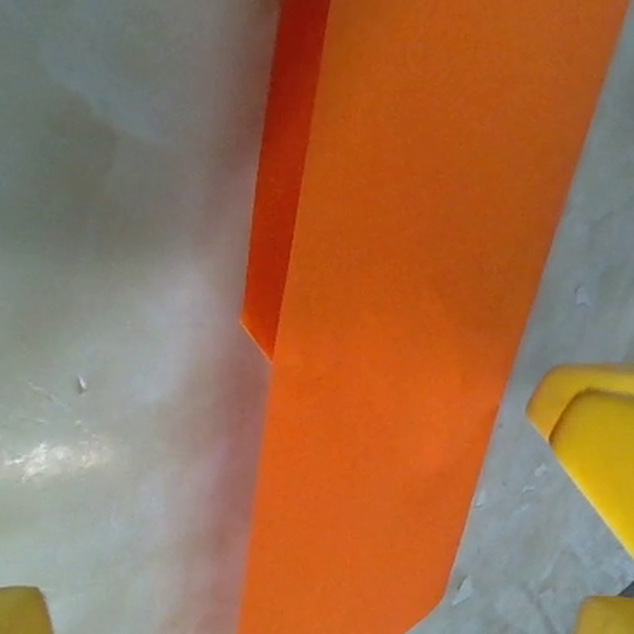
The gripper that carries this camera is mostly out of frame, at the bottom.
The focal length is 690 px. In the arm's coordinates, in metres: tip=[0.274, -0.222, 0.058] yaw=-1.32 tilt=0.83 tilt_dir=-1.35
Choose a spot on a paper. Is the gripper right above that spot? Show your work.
Paper: at (422, 303)
Spot straight below the gripper: (127, 492)
Offset right in the picture ≈ 0.068 m
Offset up in the picture ≈ 0.020 m
Picture right, in the arm's axes = (cos(yaw), sin(yaw)) = (cos(-1.32), sin(-1.32)) = (0.248, -0.969)
Picture up, in the arm's axes = (-sin(yaw), cos(yaw)) = (0.969, 0.248)
Move = offset right × picture right + offset up × picture up = 0.068 × (0.248, -0.969) + 0.020 × (0.969, 0.248) = (0.036, -0.061) m
Target = tip + move = (0.274, -0.222) + (0.036, -0.061) = (0.310, -0.283) m
Distance to move = √(0.036² + (-0.061)²) = 0.071 m
Lined up (within 0.02 m)? 0.071 ≥ 0.02, so no
